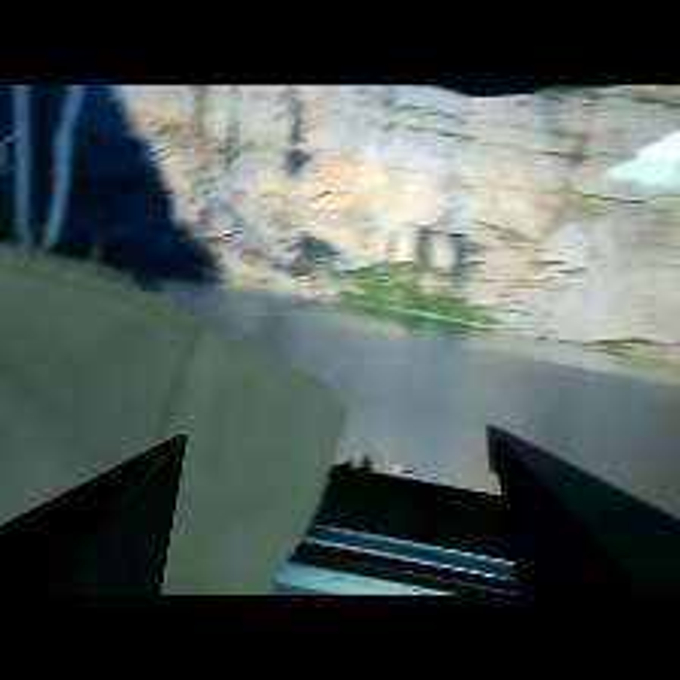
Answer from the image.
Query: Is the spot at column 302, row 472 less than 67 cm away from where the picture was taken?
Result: yes
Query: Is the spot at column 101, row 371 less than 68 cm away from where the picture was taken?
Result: yes
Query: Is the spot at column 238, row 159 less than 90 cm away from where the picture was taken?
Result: yes
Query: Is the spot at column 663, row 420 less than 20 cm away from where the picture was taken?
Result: no
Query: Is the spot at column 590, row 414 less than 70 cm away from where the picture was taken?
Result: yes
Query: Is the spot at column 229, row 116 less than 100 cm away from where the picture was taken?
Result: yes
